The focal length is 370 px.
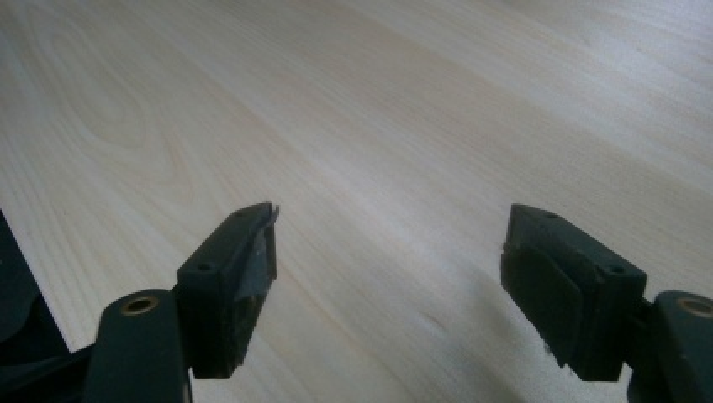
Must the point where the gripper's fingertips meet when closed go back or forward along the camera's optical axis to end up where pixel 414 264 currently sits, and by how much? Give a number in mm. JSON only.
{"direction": "forward", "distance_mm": 18}

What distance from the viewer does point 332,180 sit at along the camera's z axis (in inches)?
5.92

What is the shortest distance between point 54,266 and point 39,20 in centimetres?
18.3

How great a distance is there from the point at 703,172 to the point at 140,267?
0.215 metres

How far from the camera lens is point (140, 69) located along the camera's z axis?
197mm

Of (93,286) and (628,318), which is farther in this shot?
(93,286)

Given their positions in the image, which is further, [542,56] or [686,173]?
[542,56]

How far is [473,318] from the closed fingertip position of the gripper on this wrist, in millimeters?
43

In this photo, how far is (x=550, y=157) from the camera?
0.143 metres

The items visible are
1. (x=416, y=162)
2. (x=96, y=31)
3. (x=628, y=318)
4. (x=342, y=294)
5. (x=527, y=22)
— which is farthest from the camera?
(x=96, y=31)

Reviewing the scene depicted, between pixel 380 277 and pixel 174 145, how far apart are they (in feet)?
0.377

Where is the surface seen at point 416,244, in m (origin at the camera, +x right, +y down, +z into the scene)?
(0.022, 0.015, 0.134)

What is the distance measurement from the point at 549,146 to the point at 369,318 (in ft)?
0.320

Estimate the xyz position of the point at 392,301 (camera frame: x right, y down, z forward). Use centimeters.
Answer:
(1.3, 3.4, 12.5)

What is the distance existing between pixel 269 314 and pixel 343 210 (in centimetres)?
4.7

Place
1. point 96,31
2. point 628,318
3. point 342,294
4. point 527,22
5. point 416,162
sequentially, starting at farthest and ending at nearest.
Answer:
point 96,31
point 527,22
point 416,162
point 342,294
point 628,318

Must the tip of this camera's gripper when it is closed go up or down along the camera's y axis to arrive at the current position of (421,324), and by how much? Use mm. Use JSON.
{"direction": "down", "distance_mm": 32}

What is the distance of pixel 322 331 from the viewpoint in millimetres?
124

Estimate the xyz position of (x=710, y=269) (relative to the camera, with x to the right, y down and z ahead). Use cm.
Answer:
(11.5, 2.2, 11.8)

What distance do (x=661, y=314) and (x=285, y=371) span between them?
10.2 centimetres

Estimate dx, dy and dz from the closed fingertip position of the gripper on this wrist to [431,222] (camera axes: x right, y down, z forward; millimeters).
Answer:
(20, -1, 24)

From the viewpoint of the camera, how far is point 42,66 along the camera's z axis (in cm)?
21.0

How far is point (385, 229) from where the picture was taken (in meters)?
0.138

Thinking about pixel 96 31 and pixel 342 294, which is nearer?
pixel 342 294

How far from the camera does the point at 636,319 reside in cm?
6.6

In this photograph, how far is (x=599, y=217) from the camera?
0.130 m

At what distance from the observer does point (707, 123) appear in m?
0.141
